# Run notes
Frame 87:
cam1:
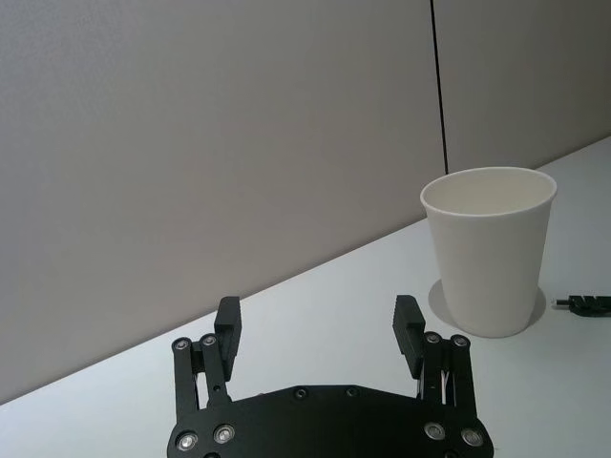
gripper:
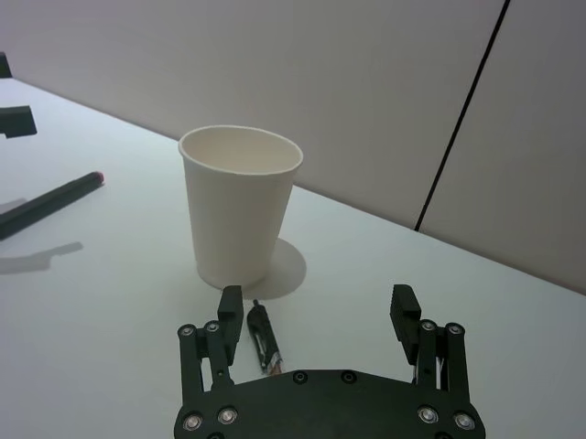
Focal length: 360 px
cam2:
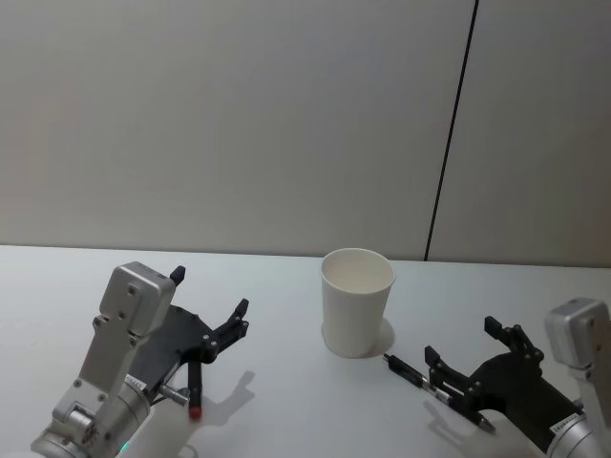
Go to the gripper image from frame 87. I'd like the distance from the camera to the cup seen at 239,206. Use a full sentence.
The distance between the lens and the cup seen at 239,206 is 24.1 centimeters.

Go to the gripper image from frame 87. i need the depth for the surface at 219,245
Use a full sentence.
The distance from the camera to the surface at 219,245 is 26.5 centimeters.

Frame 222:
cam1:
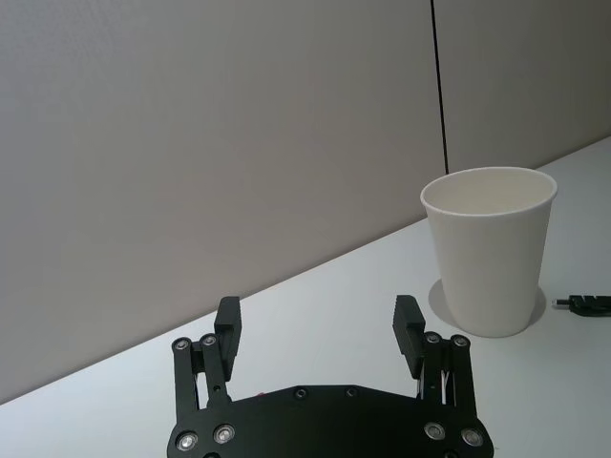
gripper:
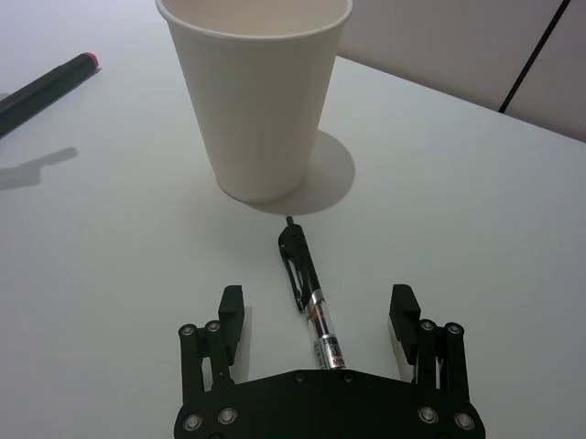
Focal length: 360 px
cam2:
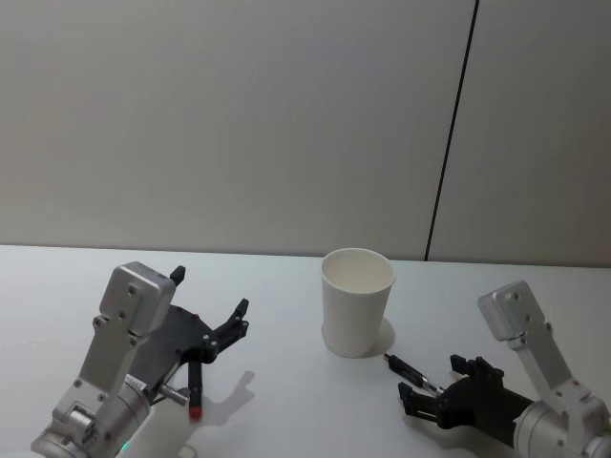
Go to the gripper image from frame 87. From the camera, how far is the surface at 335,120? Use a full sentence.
The range from the camera to the surface at 335,120 is 41.3 centimeters.

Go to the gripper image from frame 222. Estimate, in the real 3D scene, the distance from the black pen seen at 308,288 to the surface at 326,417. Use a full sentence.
Going straight from the black pen seen at 308,288 to the surface at 326,417 covers 8.7 centimeters.

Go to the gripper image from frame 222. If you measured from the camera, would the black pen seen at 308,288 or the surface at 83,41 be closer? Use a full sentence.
Of the black pen seen at 308,288 and the surface at 83,41, the shallower in depth is the black pen seen at 308,288.

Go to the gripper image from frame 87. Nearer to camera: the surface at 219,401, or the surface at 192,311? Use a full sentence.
For the surface at 219,401 versus the surface at 192,311, closer to the camera is the surface at 219,401.

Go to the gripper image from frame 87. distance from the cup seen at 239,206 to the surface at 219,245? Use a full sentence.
The surface at 219,245 lies at a distance from the cup seen at 239,206 of about 4.1 centimeters.

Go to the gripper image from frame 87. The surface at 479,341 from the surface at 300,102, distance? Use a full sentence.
distance from the surface at 479,341 to the surface at 300,102 is roughly 30.7 centimeters

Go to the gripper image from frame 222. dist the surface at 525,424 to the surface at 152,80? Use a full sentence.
Taking depth into account, the surface at 525,424 and the surface at 152,80 are 34.9 centimeters apart.

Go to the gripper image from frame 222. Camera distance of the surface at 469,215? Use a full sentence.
Along the camera's viewing axis, the surface at 469,215 is 23.7 centimeters out.

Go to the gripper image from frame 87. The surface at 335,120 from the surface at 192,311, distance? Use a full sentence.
A straight line from the surface at 335,120 to the surface at 192,311 would be 26.3 centimeters long.

